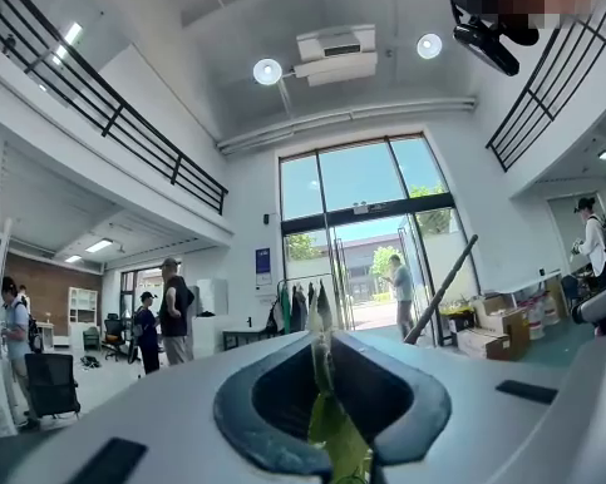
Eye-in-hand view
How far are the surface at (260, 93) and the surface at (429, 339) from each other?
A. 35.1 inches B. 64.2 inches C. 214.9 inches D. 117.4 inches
C.
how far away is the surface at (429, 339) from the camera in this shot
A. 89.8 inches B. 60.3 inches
A.
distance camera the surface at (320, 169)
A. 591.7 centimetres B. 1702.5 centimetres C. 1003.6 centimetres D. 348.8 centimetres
D.
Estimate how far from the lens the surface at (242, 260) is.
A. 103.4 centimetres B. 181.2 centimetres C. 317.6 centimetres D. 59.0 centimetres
C.
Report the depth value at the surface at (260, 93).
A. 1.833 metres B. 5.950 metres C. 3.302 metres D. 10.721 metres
C.
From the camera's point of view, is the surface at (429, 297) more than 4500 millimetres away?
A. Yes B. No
B.
